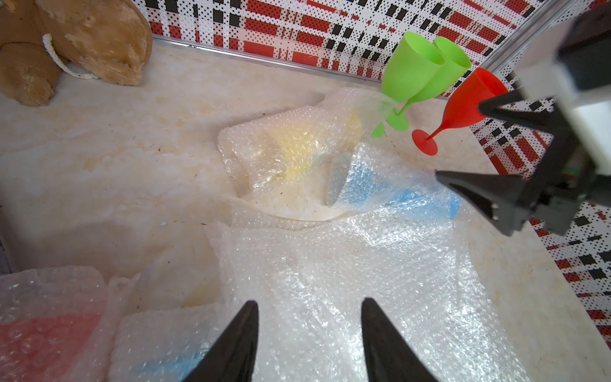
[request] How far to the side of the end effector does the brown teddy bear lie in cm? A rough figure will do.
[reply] Something like 26 centimetres to the left.
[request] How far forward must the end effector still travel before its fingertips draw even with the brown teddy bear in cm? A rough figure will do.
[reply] Approx. 25 centimetres.
